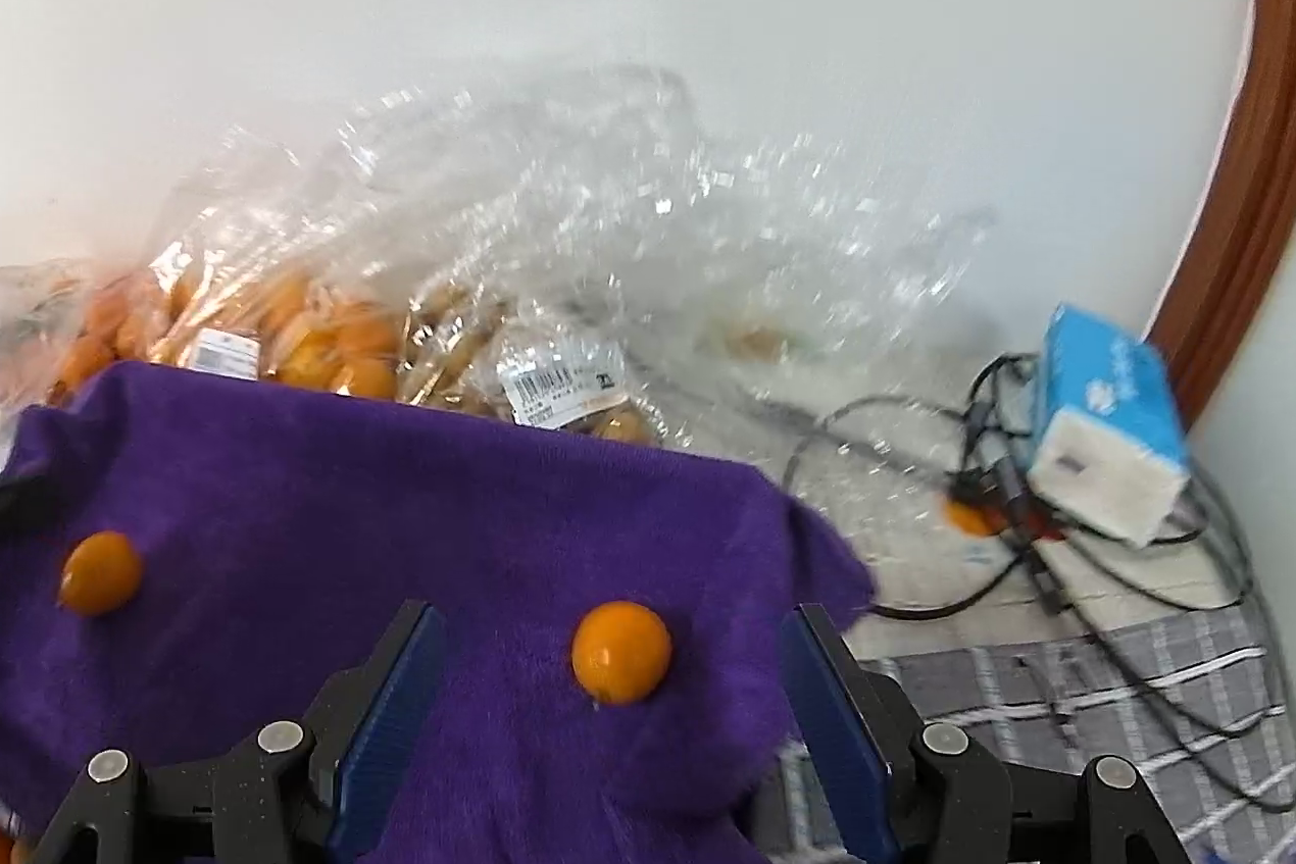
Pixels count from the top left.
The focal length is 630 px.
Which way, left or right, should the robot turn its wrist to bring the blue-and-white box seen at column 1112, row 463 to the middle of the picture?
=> right
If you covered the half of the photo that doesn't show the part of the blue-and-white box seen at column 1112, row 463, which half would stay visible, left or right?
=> right
